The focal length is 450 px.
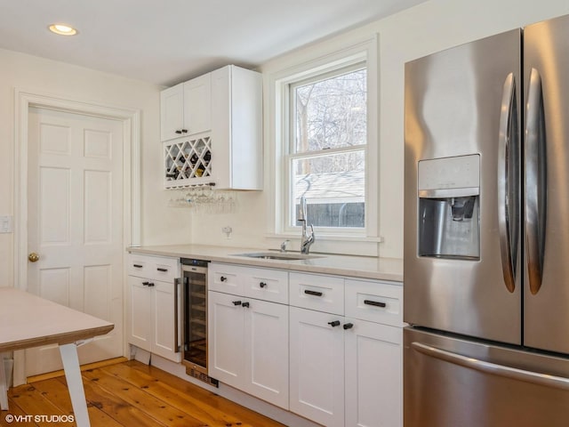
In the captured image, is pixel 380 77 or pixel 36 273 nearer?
pixel 380 77

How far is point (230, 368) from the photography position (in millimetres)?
2770

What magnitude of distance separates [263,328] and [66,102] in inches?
90.7

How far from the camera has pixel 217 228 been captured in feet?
12.9

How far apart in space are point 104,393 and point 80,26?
7.70 feet

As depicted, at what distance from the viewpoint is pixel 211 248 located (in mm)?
3637

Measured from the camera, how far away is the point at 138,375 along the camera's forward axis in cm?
337

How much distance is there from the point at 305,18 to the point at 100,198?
7.13 feet

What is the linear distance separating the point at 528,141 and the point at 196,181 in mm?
2597

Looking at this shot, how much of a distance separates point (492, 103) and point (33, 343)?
1775mm

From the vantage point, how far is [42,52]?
3.24m

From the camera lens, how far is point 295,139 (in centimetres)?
336

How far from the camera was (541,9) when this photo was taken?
6.95ft

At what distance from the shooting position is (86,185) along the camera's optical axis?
3.62 meters

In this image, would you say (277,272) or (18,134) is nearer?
(277,272)

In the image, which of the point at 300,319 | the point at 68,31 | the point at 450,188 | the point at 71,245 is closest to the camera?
the point at 450,188

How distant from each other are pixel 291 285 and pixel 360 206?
83 cm

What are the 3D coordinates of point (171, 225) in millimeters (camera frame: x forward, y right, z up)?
(4090, -1019, -108)

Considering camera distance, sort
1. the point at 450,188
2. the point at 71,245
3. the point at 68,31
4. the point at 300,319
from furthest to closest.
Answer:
the point at 71,245, the point at 68,31, the point at 300,319, the point at 450,188

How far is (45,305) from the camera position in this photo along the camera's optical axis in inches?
86.9

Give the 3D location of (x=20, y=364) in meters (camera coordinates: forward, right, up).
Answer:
(3.14, -1.83, -1.04)

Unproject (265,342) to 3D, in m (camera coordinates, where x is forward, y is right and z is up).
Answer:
(2.54, -0.11, -0.72)

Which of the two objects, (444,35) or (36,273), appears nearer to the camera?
(444,35)
